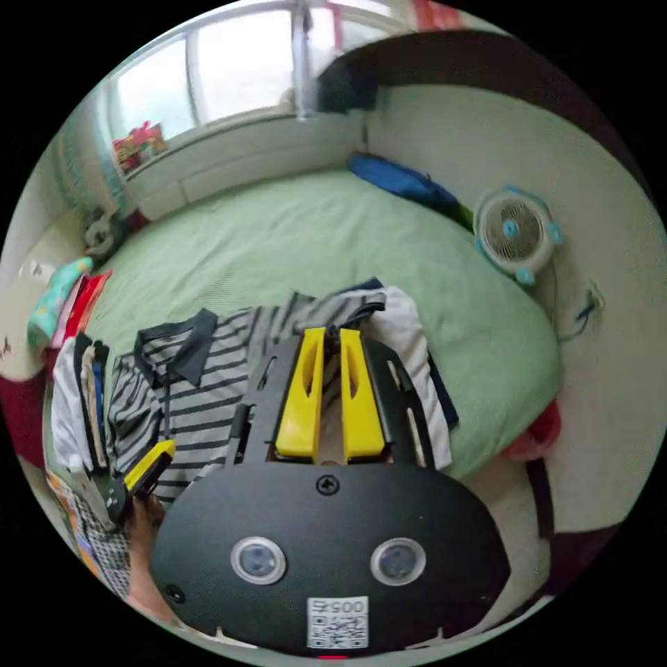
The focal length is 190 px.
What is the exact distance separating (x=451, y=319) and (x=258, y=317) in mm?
420

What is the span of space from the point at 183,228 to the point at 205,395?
96.3 cm

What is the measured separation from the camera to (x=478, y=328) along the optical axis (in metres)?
0.379

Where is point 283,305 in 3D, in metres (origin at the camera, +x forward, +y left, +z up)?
(0.404, 0.115, 0.070)

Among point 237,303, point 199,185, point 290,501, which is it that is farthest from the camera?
point 199,185

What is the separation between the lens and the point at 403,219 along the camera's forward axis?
24.20 inches

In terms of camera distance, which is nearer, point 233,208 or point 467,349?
point 467,349

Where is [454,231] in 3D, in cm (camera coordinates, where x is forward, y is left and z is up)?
(58.8, -44.4, 40.1)

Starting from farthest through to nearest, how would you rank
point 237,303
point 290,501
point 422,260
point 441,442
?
point 422,260 > point 237,303 > point 441,442 > point 290,501

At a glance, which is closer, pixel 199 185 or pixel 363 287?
pixel 363 287

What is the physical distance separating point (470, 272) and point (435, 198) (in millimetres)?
454

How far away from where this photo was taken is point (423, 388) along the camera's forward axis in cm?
30.2

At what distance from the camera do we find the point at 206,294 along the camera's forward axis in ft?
1.481

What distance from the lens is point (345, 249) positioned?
0.519 metres

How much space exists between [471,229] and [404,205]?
0.318 m

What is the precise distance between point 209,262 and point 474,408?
2.659ft

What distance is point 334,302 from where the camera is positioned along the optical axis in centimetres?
36.2

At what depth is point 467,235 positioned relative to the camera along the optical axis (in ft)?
1.921

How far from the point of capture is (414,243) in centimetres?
53.3

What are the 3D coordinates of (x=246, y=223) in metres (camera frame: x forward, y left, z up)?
(0.660, 0.363, 0.463)

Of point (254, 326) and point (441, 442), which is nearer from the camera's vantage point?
point (441, 442)

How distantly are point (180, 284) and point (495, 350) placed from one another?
34.95 inches

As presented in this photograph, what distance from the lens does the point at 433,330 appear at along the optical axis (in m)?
0.380
